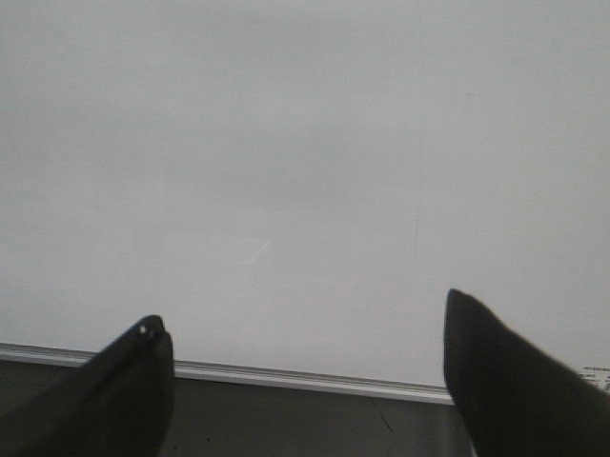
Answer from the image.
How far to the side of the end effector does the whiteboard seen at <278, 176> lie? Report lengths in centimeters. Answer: left by 2.1 cm
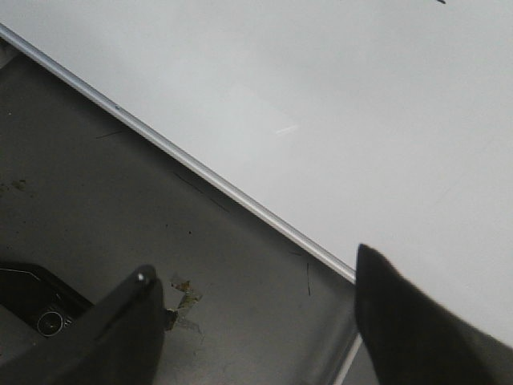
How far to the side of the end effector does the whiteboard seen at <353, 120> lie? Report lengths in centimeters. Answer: right by 9.0 cm
